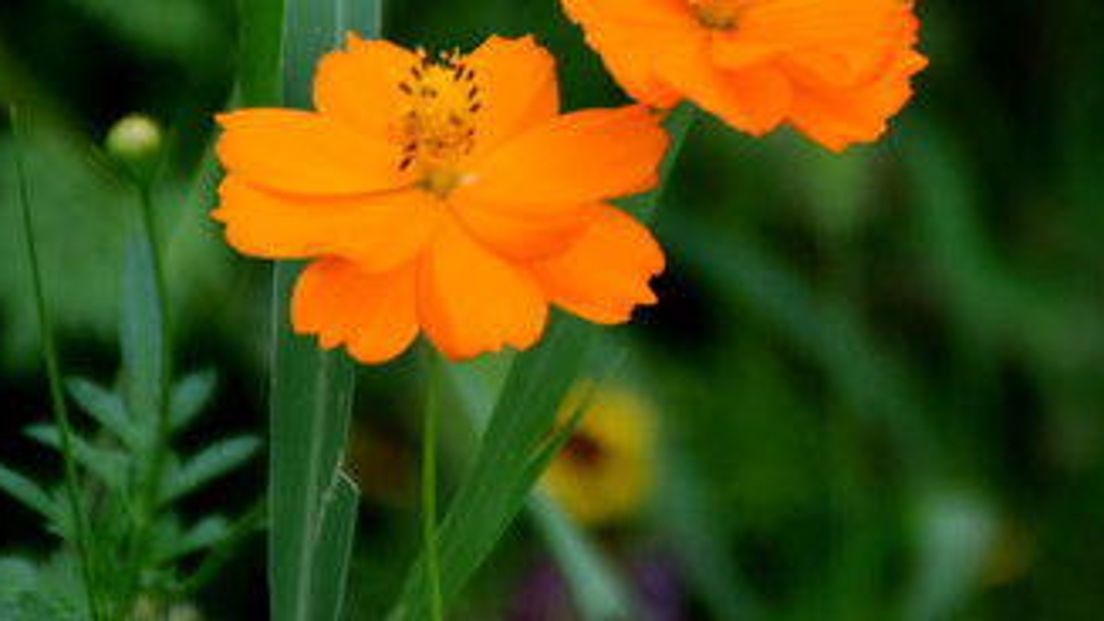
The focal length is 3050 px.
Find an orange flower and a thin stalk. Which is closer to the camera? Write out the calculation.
Orange flower: pixel (443, 200), depth ~ 34.2 cm
Thin stalk: pixel (160, 383), depth ~ 37.6 cm
Comparison: 34.2 < 37.6
Answer: orange flower
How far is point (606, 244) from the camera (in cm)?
33.5
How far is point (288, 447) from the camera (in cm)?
35.6
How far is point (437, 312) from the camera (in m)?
0.327
